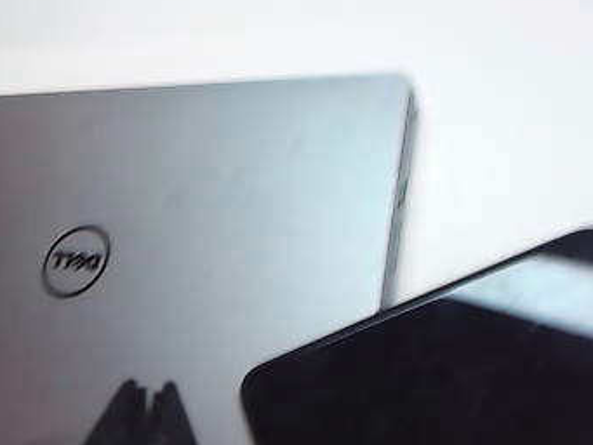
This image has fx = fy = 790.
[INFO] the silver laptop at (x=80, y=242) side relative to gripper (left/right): left
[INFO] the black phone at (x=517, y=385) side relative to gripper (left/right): right
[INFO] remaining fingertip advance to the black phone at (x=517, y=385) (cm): 13.5
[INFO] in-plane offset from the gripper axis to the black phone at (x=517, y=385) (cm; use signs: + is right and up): (11.2, -15.6)
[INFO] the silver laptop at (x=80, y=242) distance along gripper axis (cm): 25.3
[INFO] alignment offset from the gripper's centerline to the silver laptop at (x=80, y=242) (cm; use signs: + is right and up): (-7.3, -19.4)
